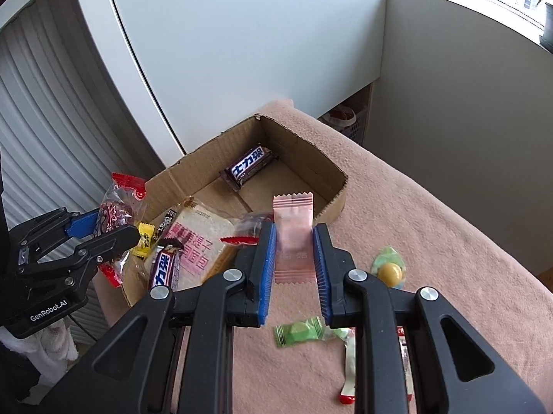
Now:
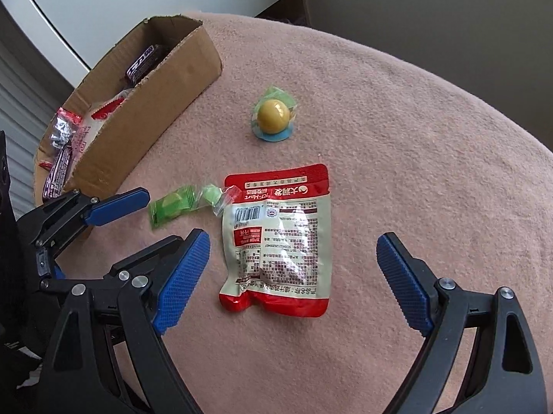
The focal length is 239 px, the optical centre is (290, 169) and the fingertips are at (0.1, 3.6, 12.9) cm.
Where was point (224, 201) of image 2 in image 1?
[348, 336]
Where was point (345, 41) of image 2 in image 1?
[439, 205]
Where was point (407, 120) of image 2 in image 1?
[469, 282]
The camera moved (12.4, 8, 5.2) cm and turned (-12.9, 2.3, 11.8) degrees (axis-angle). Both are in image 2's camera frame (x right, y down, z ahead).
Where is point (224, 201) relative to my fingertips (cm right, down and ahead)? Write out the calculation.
Same point in image 1: (348, 336)
Lens distortion: too large to triangulate
Depth ≈ 16.0 cm
Right of the camera = (x - centre x) · depth / focal length = (224 - 290) · 16.0 / 239 = -4.4 cm
Down from the camera = (y - centre y) · depth / focal length = (201 - 169) · 16.0 / 239 = 2.1 cm
From the fingertips = (right, down, depth) - fingertips = (-4.4, 2.1, 16.0) - (0.1, 3.6, 12.9) = (-4.5, -1.5, 3.1) cm
Would the fingertips close on that exact spot? no
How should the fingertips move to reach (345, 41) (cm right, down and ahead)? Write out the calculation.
Same point in image 1: (439, 205)
Lens distortion: too large to triangulate
Depth ≈ 21.7 cm
Right of the camera ≈ 5.7 cm
Down from the camera ≈ -13.2 cm
From the fingertips = (right, down, depth) - fingertips = (5.7, -13.2, 21.7) - (0.1, 3.6, 12.9) = (5.6, -16.8, 8.8) cm
Would the fingertips close on that exact spot? no
